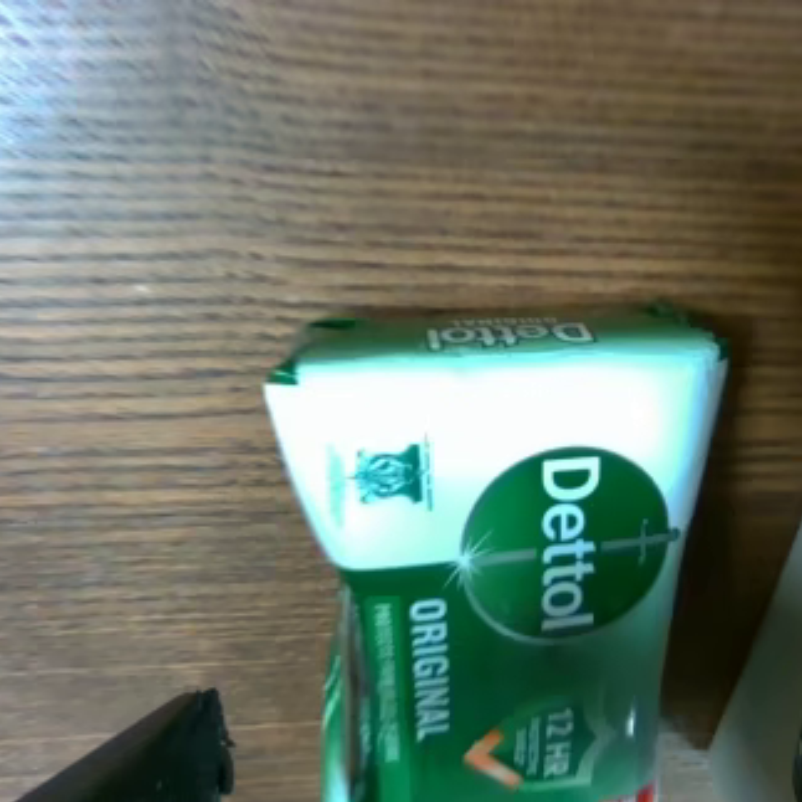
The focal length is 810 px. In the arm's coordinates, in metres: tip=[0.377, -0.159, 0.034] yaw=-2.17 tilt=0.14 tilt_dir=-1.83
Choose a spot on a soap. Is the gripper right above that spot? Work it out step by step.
Soap: pixel (502, 584)
Where the gripper would land: (494, 657)
Error right in the image ≈ 0.001 m
Error up in the image ≈ 0.011 m
Image right, in the arm's axes = (cos(yaw), sin(yaw)) = (cos(-2.17), sin(-2.17)) = (-0.564, -0.826)
Image up, in the arm's axes = (-sin(yaw), cos(yaw)) = (0.826, -0.564)
Move = error right * image right + error up * image up = 0.001 * (-0.564, -0.826) + 0.011 * (0.826, -0.564) = (0.009, -0.007) m
Goal = tip + move = (0.377, -0.159) + (0.009, -0.007) = (0.386, -0.166) m
Distance to move = sqrt(0.009^2 + (-0.007)^2) = 0.011 m
Lined up (within 0.02 m)? 0.011 < 0.02, so yes
